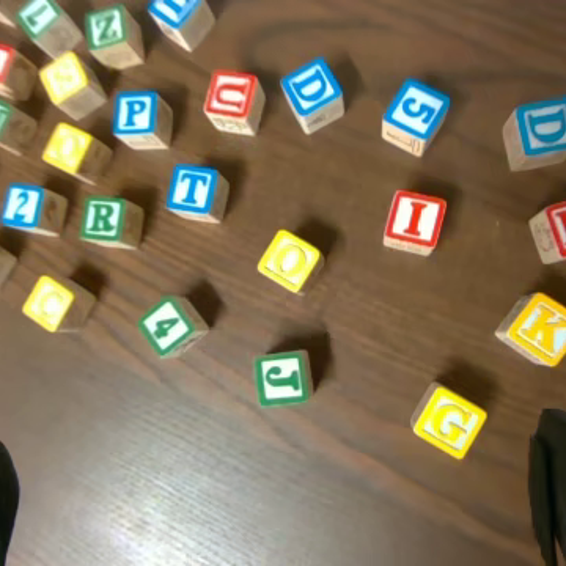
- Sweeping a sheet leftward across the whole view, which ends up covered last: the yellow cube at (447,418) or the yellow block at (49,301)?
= the yellow block
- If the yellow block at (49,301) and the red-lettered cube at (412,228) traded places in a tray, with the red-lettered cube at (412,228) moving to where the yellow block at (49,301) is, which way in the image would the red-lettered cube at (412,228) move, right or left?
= left
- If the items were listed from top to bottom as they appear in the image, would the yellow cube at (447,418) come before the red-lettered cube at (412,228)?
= no
